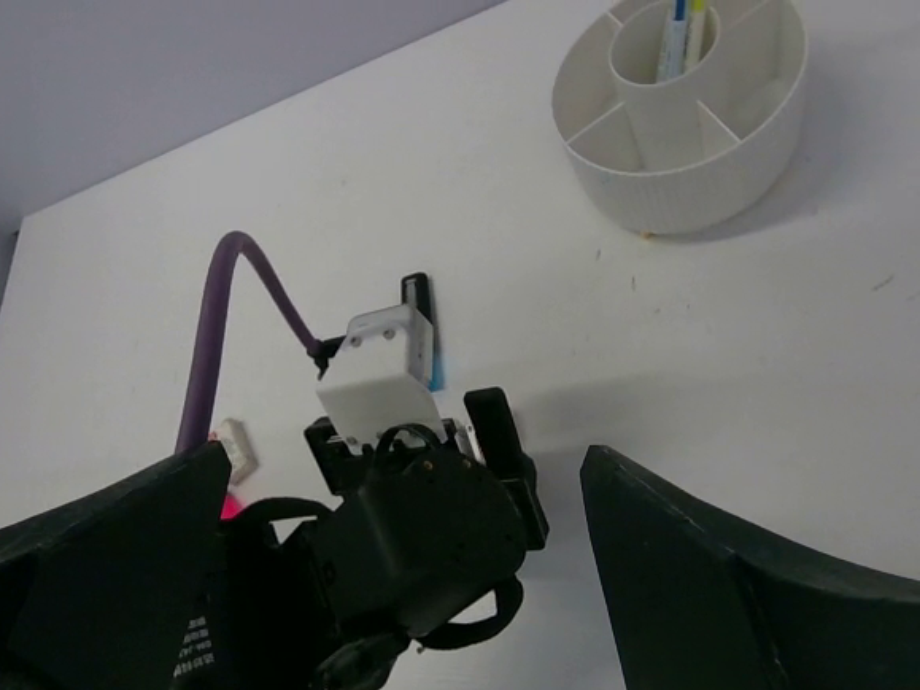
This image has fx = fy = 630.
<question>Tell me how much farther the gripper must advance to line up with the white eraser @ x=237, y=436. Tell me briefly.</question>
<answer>24.0 centimetres from the fingertips.</answer>
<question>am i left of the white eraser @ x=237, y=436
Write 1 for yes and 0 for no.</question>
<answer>0</answer>
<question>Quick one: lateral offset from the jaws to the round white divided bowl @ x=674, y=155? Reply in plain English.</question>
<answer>For the round white divided bowl @ x=674, y=155: 16.4 centimetres to the right.</answer>
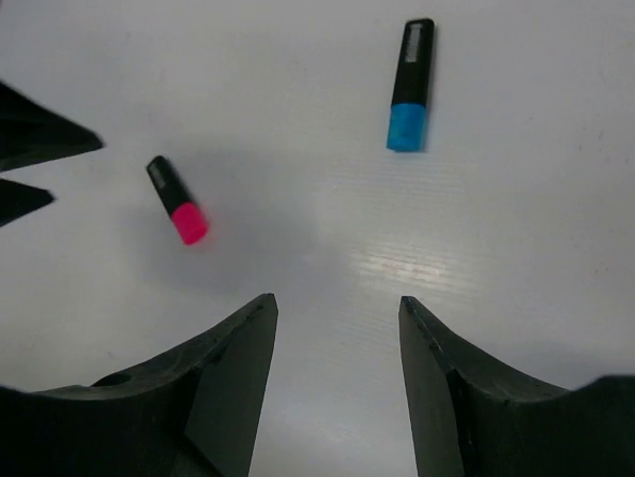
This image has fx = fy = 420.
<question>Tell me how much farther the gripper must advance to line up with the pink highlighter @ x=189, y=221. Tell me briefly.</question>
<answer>18.6 centimetres from the fingertips.</answer>
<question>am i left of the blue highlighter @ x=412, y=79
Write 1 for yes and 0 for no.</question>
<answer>1</answer>
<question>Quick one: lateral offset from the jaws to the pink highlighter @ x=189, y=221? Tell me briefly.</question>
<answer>For the pink highlighter @ x=189, y=221: 14.5 centimetres to the left.</answer>
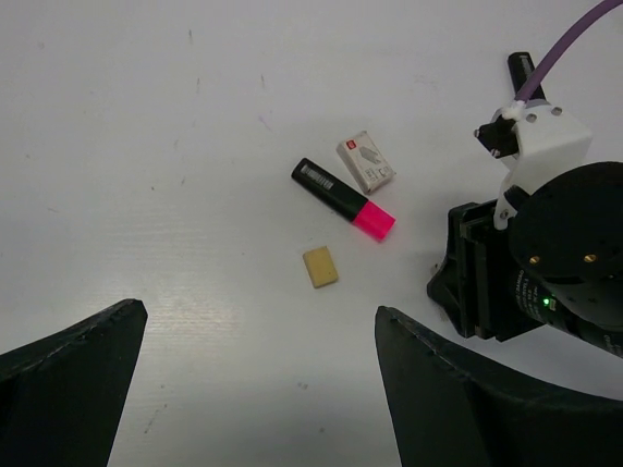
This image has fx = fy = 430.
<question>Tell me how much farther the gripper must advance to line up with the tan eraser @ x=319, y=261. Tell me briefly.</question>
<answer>16.3 centimetres from the fingertips.</answer>
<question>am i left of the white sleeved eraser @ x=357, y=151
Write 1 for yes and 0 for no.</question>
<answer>1</answer>
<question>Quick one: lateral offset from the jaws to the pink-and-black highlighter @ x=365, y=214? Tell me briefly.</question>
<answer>For the pink-and-black highlighter @ x=365, y=214: 8.7 centimetres to the right.</answer>
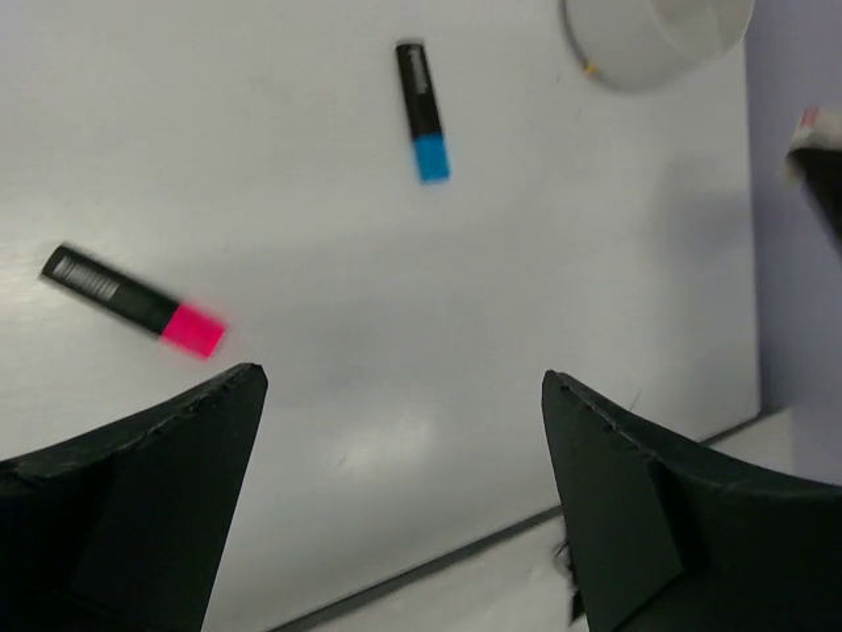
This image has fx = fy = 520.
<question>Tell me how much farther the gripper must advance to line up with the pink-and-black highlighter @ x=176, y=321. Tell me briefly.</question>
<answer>12.1 centimetres from the fingertips.</answer>
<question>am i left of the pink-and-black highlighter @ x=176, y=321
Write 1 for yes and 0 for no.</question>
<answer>0</answer>
